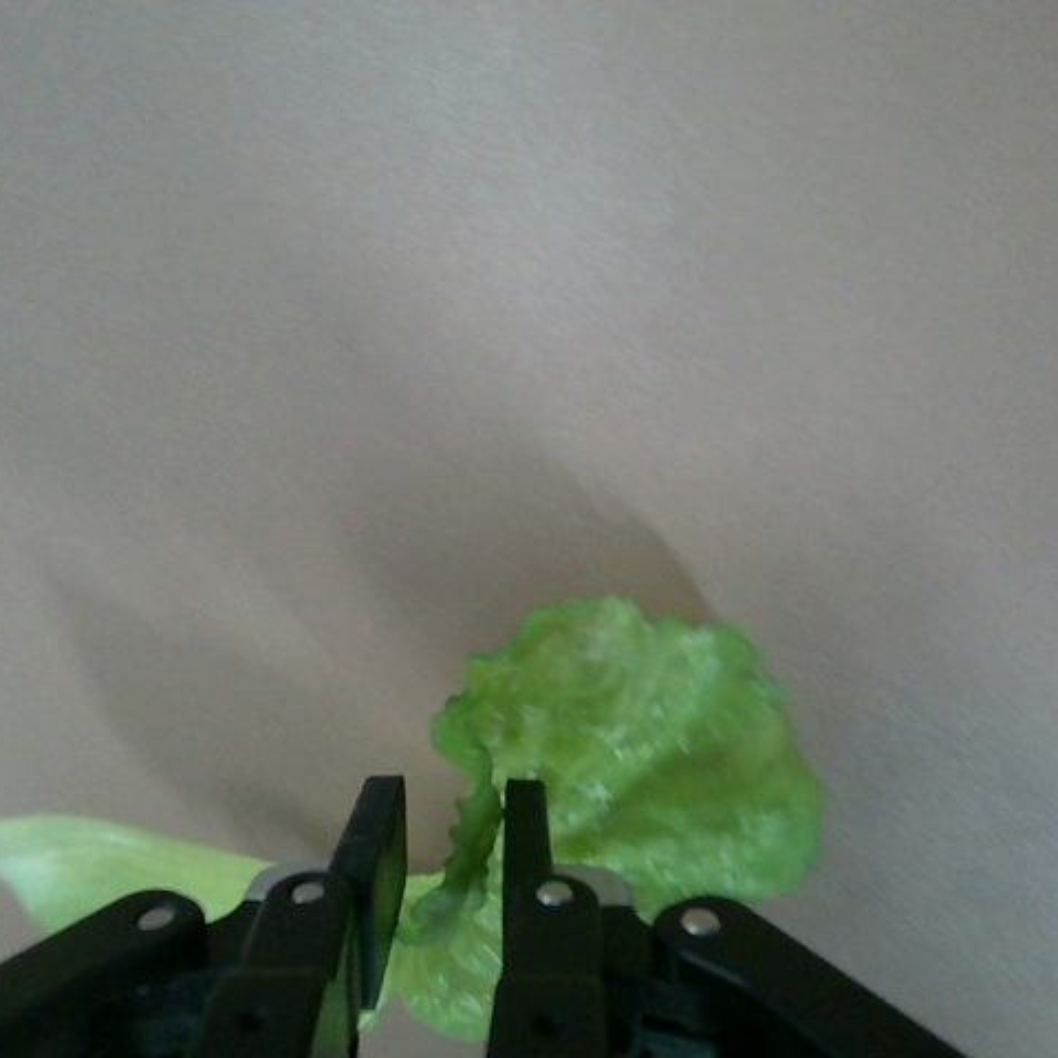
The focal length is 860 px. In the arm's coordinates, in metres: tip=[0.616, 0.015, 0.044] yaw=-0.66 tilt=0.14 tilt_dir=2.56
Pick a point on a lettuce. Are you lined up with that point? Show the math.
Lettuce: at (642, 739)
Where the gripper would land: (455, 852)
Error right in the image ≈ 0.036 m
Error up in the image ≈ 0.022 m
Image right, in the arm's axes = (cos(yaw), sin(yaw)) = (cos(-0.66), sin(-0.66)) = (0.790, -0.613)
Image up, in the arm's axes = (-sin(yaw), cos(yaw)) = (0.613, 0.790)
Move = error right * image right + error up * image up = 0.036 * (0.790, -0.613) + 0.022 * (0.613, 0.790) = (0.042, -0.005) m
Goal = tip + move = (0.616, 0.015) + (0.042, -0.005) = (0.658, 0.010) m
Length of the move = sqrt(0.042^2 + (-0.005)^2) = 0.042 m
Lined up (within 0.02 m)? 0.042 >= 0.02, so no
